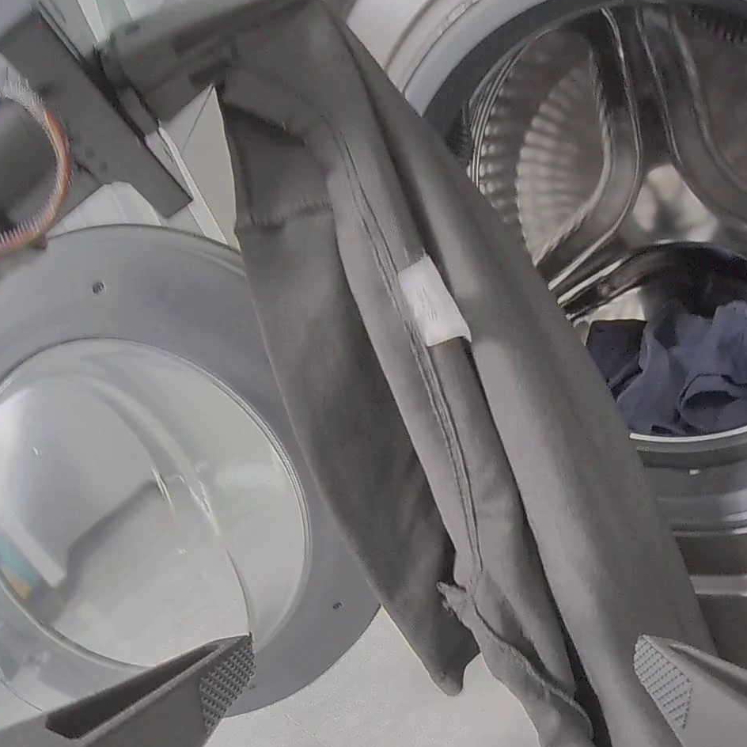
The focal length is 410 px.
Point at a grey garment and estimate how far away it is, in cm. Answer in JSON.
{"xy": [479, 474], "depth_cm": 13.4}
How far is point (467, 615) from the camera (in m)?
0.166
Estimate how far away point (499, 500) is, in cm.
13.7
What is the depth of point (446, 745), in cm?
45.8
